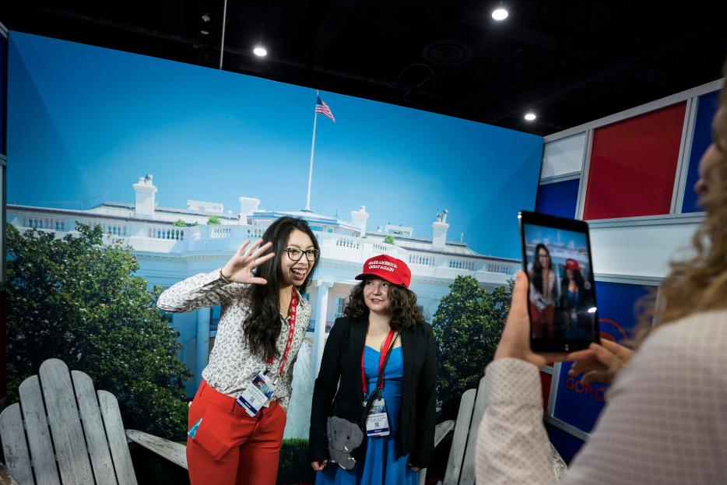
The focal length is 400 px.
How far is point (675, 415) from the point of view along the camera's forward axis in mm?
435

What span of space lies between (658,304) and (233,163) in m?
2.87

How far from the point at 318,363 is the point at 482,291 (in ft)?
4.99

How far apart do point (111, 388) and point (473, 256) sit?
2.92 meters

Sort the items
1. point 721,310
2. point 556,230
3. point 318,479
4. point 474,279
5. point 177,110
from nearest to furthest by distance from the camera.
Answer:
point 721,310 < point 556,230 < point 318,479 < point 177,110 < point 474,279

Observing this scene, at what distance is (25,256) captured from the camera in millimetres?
2540

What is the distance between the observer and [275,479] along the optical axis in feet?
6.96

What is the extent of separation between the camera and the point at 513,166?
11.6 ft

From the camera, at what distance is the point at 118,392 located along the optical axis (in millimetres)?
2802

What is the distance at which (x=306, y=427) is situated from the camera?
3222 mm

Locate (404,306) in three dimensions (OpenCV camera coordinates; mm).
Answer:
(249, 389, 2465)

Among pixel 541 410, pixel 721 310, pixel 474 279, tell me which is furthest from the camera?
pixel 474 279

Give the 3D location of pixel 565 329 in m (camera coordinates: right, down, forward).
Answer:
(0.49, 0.21, 0.98)

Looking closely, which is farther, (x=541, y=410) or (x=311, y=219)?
(x=311, y=219)

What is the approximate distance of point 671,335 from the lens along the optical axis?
46cm

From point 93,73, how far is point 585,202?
360 cm

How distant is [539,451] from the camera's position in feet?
2.33

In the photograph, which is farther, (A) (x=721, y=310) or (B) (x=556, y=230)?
(B) (x=556, y=230)

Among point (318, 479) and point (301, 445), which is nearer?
point (318, 479)

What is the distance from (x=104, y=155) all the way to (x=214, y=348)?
5.17 ft

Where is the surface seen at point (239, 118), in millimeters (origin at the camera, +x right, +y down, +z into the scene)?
(-897, -894, 2913)

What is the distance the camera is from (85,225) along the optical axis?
2.64 metres

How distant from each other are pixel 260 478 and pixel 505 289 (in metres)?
2.44
